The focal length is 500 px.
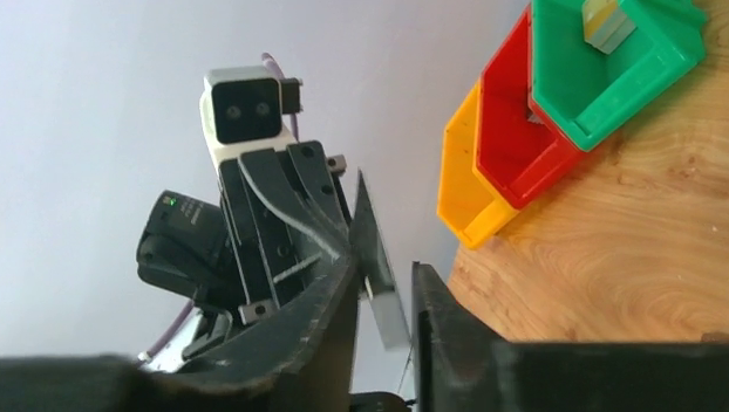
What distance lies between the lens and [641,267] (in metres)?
0.362

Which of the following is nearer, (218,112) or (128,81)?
(218,112)

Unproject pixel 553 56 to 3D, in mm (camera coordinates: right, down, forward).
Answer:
(177, -140, 457)

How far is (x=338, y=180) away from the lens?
0.315 m

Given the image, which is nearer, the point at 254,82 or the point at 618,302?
the point at 254,82

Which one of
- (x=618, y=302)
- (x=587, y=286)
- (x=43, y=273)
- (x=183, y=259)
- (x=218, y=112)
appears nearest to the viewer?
(x=218, y=112)

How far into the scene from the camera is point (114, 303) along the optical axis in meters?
0.790

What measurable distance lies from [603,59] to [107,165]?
0.673 meters

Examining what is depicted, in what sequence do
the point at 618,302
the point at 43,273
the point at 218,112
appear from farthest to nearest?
the point at 43,273 > the point at 618,302 > the point at 218,112

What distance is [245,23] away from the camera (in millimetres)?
744

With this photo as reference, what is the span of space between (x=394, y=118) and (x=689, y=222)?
511mm

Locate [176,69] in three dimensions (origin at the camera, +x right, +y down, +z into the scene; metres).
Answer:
(-0.269, -0.197, 0.746)

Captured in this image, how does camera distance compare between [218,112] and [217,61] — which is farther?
[217,61]

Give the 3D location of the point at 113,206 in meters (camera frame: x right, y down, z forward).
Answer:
(-0.368, 0.001, 0.768)

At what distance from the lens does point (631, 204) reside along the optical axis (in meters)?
0.392

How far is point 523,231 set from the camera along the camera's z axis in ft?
1.872

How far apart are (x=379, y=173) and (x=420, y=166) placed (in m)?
0.066

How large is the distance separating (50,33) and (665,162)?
775 millimetres

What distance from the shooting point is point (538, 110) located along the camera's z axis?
461mm

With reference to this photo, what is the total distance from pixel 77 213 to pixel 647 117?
0.751m

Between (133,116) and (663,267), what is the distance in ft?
2.307

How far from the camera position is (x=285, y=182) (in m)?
0.286

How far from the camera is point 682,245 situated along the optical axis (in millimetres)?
328
